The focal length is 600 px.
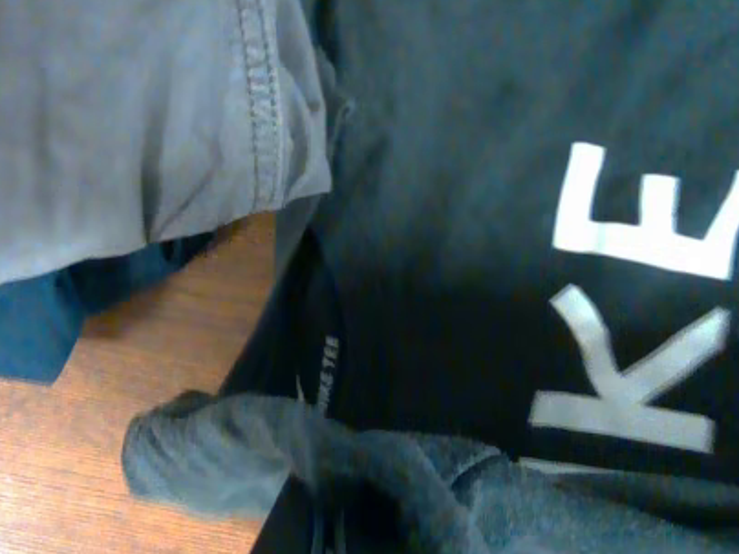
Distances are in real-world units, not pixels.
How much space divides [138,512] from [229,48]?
0.581 ft

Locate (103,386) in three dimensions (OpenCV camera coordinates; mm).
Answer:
(-106, 44, 229)

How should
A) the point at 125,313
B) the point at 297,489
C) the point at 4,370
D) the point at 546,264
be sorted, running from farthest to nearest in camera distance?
the point at 546,264, the point at 125,313, the point at 4,370, the point at 297,489

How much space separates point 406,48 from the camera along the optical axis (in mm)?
244

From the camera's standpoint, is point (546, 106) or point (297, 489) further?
point (546, 106)

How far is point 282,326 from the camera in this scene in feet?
0.768

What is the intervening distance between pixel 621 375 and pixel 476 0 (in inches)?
6.58

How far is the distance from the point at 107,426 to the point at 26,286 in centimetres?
7.9

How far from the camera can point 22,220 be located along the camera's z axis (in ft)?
0.506

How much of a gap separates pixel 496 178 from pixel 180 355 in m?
0.148

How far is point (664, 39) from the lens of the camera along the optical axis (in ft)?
0.836

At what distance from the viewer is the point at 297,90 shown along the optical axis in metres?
0.192

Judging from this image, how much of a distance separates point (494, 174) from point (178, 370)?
152 millimetres

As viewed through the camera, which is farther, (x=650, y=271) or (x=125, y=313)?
(x=650, y=271)

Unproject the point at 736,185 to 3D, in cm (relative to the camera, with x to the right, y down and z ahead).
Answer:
(15.5, -3.9, 25.9)

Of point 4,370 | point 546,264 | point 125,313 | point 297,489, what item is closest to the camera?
point 297,489

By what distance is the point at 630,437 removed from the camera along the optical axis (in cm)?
25.3

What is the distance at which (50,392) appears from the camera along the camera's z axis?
0.226 meters

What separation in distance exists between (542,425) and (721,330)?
0.087 m

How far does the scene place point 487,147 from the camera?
249 millimetres

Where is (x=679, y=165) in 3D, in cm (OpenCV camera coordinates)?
(13.0, -4.7, 25.7)

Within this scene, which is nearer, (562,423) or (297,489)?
(297,489)

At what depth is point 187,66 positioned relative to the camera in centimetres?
16.0
